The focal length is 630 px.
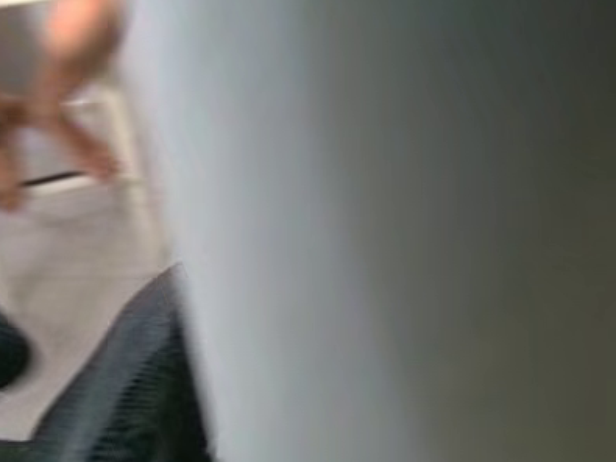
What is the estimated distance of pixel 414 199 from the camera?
1.99 inches

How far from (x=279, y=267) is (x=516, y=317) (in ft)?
0.069

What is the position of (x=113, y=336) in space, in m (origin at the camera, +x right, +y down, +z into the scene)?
(-0.022, 0.012, 0.073)

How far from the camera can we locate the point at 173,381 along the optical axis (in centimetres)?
6.6

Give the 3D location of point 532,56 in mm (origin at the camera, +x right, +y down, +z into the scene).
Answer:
(16, -13, 45)

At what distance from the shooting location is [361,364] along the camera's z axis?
0.058 meters

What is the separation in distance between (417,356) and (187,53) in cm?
3.3

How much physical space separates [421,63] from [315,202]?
0.014 meters

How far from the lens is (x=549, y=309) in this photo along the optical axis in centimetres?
5.3

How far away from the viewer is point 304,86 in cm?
4.9

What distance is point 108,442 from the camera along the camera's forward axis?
0.203 ft

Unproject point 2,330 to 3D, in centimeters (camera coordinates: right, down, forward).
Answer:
(-8.1, 2.6, 16.8)

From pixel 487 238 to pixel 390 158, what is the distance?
1.0 cm

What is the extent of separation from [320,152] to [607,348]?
3.0 cm

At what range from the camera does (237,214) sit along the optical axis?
0.057 meters

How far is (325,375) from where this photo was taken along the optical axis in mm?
60

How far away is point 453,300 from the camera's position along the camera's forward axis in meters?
0.054

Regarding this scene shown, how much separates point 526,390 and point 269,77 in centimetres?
3.6
